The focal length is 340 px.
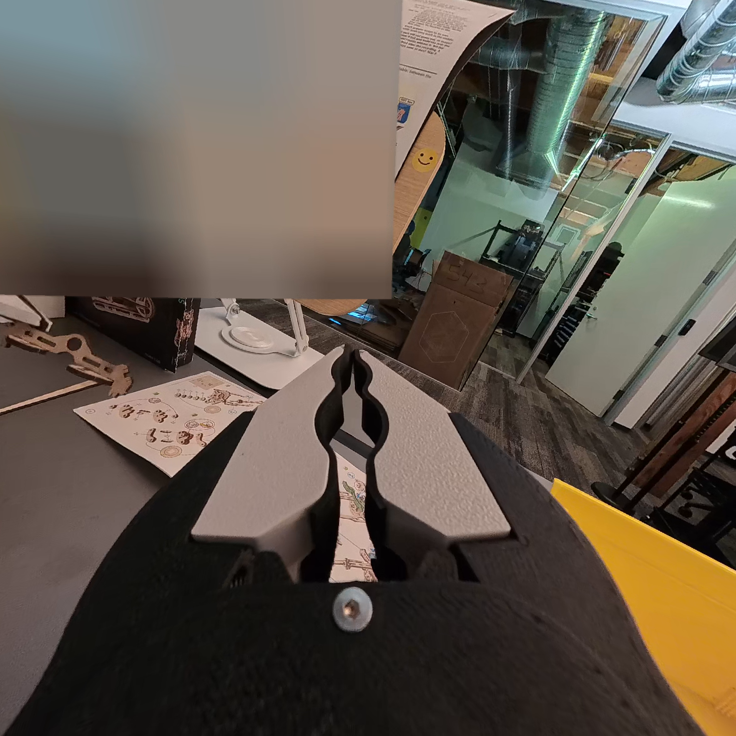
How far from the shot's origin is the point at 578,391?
3902 mm

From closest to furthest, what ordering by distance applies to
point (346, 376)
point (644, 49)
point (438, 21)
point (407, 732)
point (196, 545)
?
point (407, 732) < point (196, 545) < point (346, 376) < point (438, 21) < point (644, 49)

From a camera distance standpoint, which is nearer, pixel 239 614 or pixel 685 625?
pixel 239 614

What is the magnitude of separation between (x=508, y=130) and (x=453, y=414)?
621.3cm

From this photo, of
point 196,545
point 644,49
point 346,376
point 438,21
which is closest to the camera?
point 196,545

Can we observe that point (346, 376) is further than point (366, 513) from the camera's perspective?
Yes

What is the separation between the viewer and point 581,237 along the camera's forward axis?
3.387 m

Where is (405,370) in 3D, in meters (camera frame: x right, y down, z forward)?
(0.304, 0.032, 2.790)

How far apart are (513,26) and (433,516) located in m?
4.588

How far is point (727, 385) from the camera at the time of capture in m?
2.074

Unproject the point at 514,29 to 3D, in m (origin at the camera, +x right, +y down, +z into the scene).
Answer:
(1.338, -3.088, 3.218)

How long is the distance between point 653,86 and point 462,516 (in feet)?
13.516

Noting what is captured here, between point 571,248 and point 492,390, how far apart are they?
1654mm

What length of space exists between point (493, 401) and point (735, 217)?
2550 mm

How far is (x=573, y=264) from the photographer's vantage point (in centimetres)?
348.5

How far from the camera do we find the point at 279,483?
0.240ft

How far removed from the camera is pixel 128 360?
358 mm

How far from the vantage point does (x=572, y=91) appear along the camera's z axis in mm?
3605

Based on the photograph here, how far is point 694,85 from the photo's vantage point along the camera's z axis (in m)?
2.428

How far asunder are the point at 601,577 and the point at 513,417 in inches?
115.83

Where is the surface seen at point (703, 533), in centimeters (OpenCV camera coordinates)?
(133.5, 66.7, 136.6)

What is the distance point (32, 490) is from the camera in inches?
8.10

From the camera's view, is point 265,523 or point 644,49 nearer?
point 265,523
